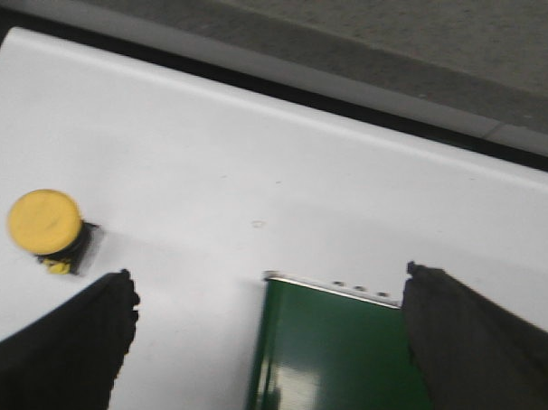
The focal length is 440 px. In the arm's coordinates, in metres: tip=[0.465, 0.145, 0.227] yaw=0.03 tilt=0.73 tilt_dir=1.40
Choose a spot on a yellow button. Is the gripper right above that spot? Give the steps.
Yellow button: pixel (44, 220)
Spot straight below the gripper: (203, 348)
Error right in the image ≈ -0.097 m
Error up in the image ≈ 0.062 m
Image right, in the arm's axes = (cos(yaw), sin(yaw)) = (cos(0.03), sin(0.03)) = (1.000, 0.030)
Image up, in the arm's axes = (-sin(yaw), cos(yaw)) = (-0.030, 1.000)
Move = error right · image right + error up · image up = -0.097 · (1.000, 0.030) + 0.062 · (-0.030, 1.000) = (-0.099, 0.059) m
New position = tip + move = (0.465, 0.145) + (-0.099, 0.059) = (0.366, 0.204) m
Length of the move = √((-0.099)² + 0.059²) = 0.115 m
Lined up (within 0.02 m)? 0.115 ≥ 0.02, so no
